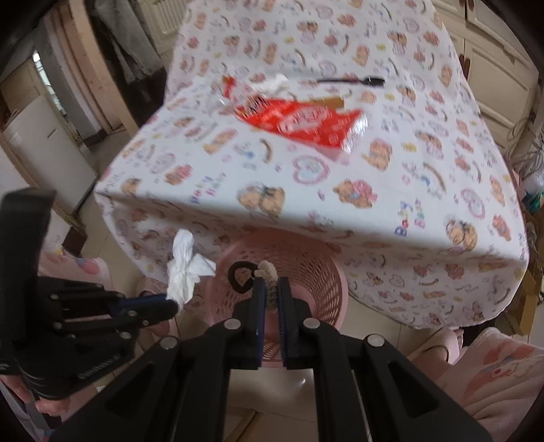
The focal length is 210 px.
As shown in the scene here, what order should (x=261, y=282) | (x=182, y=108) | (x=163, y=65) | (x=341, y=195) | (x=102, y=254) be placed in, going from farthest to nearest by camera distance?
1. (x=102, y=254)
2. (x=163, y=65)
3. (x=182, y=108)
4. (x=341, y=195)
5. (x=261, y=282)

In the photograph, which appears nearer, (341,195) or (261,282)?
(261,282)

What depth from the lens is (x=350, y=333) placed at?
446 mm

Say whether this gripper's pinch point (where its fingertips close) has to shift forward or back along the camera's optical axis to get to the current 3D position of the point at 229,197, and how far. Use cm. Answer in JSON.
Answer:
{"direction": "forward", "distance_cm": 3.4}

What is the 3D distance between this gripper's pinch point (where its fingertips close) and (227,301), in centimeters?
29.4

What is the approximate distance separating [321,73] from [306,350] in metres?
0.378

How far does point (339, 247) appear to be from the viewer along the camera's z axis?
13.53 inches

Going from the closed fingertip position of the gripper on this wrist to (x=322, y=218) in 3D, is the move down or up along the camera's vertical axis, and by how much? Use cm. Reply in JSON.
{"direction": "up", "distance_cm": 4.4}

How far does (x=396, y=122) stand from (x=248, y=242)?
316 millimetres

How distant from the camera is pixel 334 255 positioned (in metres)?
0.340

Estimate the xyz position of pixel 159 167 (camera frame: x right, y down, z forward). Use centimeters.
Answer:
(-12.7, -7.1, 20.7)

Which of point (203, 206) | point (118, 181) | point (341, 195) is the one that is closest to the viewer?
point (341, 195)

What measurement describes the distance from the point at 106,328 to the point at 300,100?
0.319 metres

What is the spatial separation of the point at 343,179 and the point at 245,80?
0.998ft

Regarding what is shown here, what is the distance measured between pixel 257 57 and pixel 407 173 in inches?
13.60

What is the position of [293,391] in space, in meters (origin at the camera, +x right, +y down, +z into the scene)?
(0.057, 0.394, 0.391)

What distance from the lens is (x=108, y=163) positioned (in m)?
1.164

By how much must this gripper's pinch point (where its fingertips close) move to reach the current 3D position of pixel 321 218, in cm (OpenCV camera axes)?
(3.5, -4.4, 1.4)

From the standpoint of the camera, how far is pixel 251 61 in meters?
0.305

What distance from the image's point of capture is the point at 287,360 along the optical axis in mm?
64

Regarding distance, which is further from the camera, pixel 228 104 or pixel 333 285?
pixel 333 285

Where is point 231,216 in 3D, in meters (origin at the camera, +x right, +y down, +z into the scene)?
(-0.033, -0.011, 0.171)

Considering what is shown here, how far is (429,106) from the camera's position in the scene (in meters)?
0.213

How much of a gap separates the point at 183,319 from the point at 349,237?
1.807ft

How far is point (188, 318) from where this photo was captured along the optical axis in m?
0.528

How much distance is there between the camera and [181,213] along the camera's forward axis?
0.201 metres

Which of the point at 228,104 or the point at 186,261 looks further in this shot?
the point at 228,104
